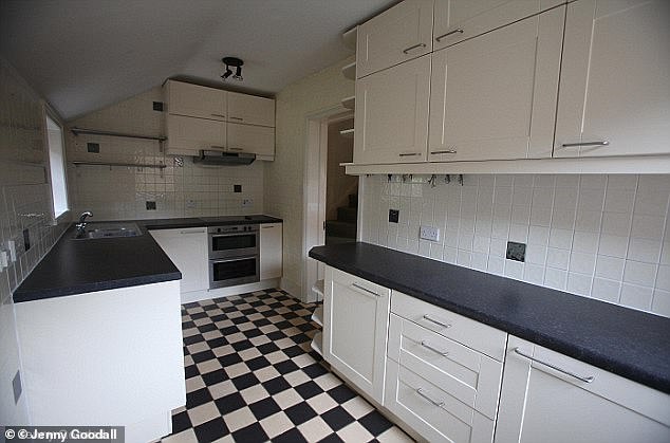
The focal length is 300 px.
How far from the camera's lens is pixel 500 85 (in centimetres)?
135

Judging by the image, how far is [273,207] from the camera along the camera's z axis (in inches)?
155

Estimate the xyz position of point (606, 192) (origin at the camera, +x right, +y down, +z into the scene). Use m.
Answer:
(1.18, -0.12, 1.32)

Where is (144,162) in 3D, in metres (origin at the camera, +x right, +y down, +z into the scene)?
(-2.11, -0.65, 3.34)

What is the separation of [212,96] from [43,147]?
172cm

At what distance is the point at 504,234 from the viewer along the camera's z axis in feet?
5.41

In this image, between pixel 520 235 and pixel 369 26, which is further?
pixel 369 26

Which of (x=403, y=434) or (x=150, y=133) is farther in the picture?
(x=150, y=133)

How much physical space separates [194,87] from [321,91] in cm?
139

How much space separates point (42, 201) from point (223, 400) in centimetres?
160

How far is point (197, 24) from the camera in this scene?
1.86 metres

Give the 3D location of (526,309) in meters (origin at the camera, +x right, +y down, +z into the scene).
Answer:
(0.79, 0.36, 1.25)

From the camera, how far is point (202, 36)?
6.98ft

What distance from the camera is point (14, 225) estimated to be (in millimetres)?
1215

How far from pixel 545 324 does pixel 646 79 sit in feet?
2.90

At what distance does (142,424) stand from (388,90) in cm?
224

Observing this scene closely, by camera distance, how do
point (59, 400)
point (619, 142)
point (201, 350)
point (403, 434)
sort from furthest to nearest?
1. point (201, 350)
2. point (403, 434)
3. point (59, 400)
4. point (619, 142)

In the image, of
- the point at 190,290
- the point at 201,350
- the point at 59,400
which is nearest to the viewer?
the point at 59,400

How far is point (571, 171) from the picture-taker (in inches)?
45.9

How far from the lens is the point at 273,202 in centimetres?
393

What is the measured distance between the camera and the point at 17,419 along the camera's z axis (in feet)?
3.59

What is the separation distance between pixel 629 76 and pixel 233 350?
2730 millimetres

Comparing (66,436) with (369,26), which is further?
(369,26)
